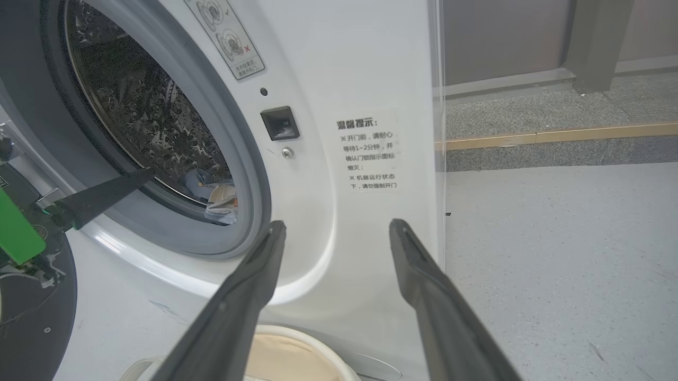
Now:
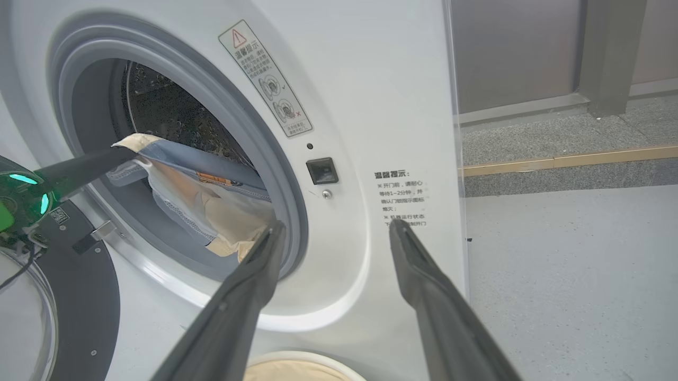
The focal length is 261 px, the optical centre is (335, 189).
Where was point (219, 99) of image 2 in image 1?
[152, 31]
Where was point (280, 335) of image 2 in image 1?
hidden
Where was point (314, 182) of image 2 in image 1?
[272, 137]
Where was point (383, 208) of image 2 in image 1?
[348, 167]
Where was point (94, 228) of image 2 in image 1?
[40, 196]
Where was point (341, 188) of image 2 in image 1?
[302, 145]
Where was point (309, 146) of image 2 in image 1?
[263, 91]
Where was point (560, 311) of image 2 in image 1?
[532, 284]
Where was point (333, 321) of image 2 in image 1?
[301, 294]
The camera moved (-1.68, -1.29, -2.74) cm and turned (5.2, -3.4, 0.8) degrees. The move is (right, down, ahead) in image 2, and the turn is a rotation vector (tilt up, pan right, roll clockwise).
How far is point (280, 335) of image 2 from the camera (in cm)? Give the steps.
Match in image 1: hidden, so can't triangulate
Depth ≈ 38.5 cm
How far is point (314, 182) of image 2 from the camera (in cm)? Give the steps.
Match in image 1: (272, 137)
Lens distortion: small
With the camera's turn undone = (272, 137) rotated by (-5.2, 3.4, -0.8) degrees = (288, 162)
Disparity in x = 288 - 314 = -26 px
Pixels from centre = 288 - 335 = -47 px
Depth = (focal length × move right - pixels from centre × move ahead) / disparity = (261 × (-1.68) - (-47) × (-2.74)) / (-26) = (-438.48 - 128.78) / (-26) = -567.26 / (-26) = 21.8 cm
